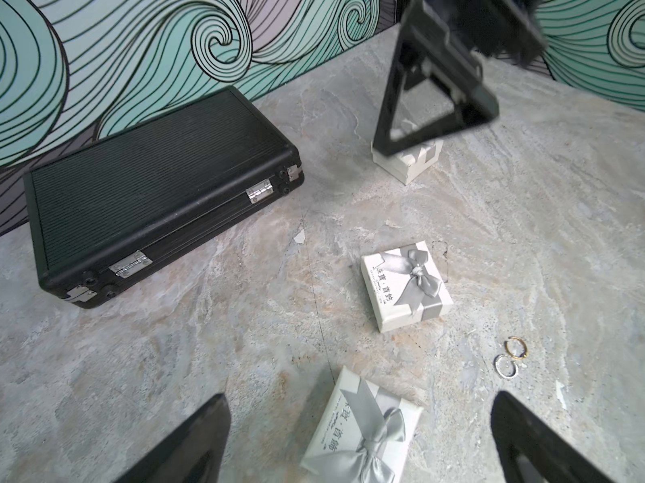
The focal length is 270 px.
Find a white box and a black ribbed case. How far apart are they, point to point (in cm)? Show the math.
White box: pixel (363, 435), depth ≈ 20.8 cm
Black ribbed case: pixel (140, 195), depth ≈ 32.1 cm
Gap in the image plane ≈ 32.6 cm
Depth gap = 32.1 − 20.8 = 11.3 cm
Distance = √(gap in the image plane² + depth gap²) = √(32.6² + 11.3²) = 34.5 cm
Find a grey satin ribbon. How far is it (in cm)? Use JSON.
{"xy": [423, 287], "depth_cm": 26.9}
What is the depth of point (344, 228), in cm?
36.1
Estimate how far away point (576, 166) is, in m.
0.405
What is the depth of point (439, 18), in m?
0.127
